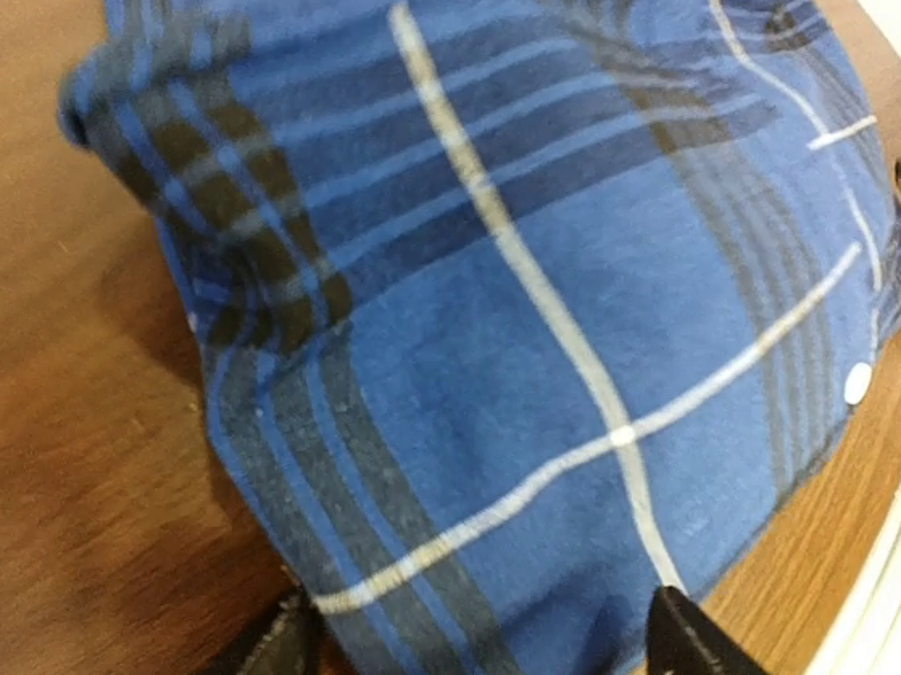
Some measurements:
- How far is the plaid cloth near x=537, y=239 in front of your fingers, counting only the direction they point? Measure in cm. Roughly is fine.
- The forward distance from the fingertips along the approach axis to the plaid cloth near x=537, y=239 is 3 centimeters.
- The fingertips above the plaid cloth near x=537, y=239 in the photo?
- No.
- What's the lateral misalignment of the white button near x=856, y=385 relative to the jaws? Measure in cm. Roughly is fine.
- Relative to the jaws, the side-to-side position of the white button near x=856, y=385 is 11 centimeters to the right.
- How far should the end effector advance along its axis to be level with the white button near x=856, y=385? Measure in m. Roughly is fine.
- Moving straight along its axis, the tool tip reaches the level of the white button near x=856, y=385 after 0.06 meters.
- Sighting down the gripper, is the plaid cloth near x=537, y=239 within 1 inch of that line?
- No
